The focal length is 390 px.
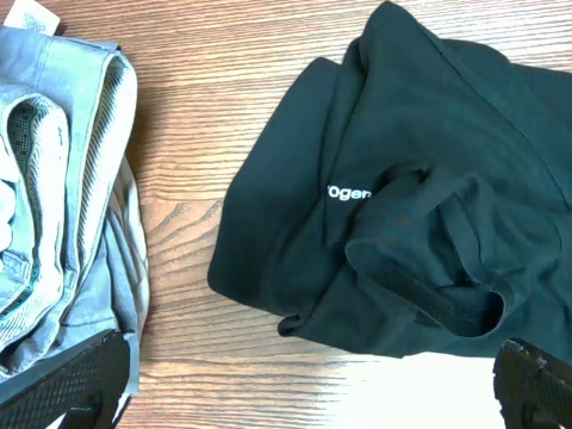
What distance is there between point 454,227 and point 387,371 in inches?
4.67

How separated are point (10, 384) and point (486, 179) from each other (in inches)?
10.39

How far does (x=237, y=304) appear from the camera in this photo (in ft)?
0.976

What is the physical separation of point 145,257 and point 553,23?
346 mm

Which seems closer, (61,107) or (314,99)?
(61,107)

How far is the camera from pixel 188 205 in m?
0.303

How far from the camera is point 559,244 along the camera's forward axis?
250 mm

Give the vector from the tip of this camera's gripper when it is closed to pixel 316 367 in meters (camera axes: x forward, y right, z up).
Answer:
(0.194, 0.017, -0.081)

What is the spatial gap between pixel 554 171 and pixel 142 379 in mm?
341

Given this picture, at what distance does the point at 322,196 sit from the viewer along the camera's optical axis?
27.6cm

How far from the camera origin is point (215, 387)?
300mm

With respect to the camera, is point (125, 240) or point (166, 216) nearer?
point (125, 240)

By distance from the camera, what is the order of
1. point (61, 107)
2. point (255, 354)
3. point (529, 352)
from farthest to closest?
1. point (255, 354)
2. point (61, 107)
3. point (529, 352)

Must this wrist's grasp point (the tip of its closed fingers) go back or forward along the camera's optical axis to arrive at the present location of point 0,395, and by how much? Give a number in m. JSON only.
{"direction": "back", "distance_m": 0.030}

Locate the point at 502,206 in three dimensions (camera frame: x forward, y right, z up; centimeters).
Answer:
(25.1, 14.7, 0.5)

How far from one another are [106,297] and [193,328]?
7.6cm

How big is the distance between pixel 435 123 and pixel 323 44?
0.335 feet

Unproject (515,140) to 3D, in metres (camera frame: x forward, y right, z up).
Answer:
(0.252, 0.157, 0.051)

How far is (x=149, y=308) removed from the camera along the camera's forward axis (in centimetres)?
30.8

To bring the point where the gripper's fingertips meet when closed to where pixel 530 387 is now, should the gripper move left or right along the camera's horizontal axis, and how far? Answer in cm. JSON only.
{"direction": "right", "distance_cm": 4.5}

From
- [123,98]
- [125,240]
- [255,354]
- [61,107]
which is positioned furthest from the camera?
[255,354]

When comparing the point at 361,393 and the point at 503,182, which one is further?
the point at 361,393

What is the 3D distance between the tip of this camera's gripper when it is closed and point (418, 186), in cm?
17.7

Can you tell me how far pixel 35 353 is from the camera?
0.240m

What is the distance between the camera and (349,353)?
0.285 meters

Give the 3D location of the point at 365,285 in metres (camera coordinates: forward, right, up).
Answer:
(0.260, 0.054, -0.048)

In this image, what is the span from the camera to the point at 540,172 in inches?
9.91
